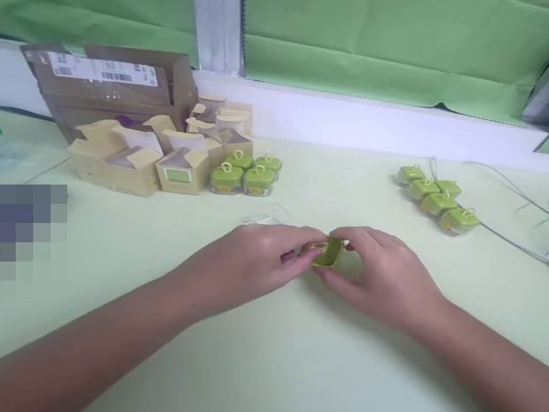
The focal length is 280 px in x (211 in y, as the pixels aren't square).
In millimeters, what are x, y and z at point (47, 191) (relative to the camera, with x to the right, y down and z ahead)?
(-286, -30, 442)

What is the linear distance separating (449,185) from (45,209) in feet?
2.002

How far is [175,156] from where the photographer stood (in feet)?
1.480

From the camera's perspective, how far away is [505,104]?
0.593 metres

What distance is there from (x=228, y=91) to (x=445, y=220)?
554 mm

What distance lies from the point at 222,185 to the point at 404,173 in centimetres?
33.5

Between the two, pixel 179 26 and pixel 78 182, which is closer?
pixel 78 182

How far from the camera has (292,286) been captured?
34.1 centimetres

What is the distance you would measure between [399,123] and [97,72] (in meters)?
0.549

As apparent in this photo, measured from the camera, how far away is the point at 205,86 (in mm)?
612

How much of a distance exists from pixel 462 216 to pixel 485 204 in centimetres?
17.1

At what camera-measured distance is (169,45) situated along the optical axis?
0.582 meters

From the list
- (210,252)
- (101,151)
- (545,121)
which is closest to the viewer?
(210,252)

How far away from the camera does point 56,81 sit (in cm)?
44.3

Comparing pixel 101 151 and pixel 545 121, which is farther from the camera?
pixel 545 121

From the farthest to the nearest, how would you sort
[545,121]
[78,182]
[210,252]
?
[545,121], [78,182], [210,252]

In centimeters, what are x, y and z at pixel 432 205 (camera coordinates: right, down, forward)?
(26.7, 0.2, 44.0)

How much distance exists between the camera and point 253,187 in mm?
461

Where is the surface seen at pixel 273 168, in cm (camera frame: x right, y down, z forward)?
(-0.1, -8.4, 47.9)

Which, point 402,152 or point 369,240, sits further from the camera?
point 402,152

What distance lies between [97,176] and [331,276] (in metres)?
0.382

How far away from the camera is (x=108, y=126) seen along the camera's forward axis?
0.404m

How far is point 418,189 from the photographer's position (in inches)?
18.27
